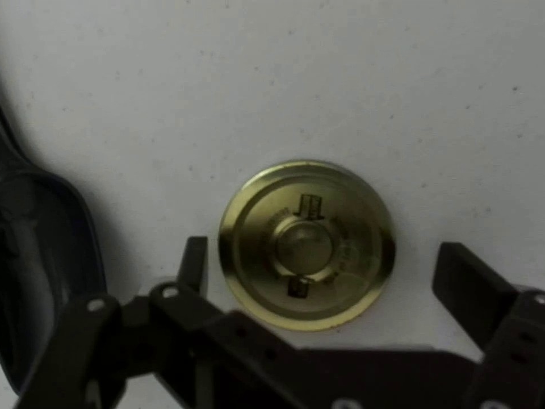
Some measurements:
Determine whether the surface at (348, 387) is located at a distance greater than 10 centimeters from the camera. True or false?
false
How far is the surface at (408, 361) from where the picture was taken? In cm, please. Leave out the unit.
9.3
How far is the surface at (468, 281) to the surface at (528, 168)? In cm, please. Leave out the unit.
5.1
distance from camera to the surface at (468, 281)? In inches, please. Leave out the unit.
5.5
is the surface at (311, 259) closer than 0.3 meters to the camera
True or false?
true
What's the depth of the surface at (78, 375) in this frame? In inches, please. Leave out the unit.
3.2
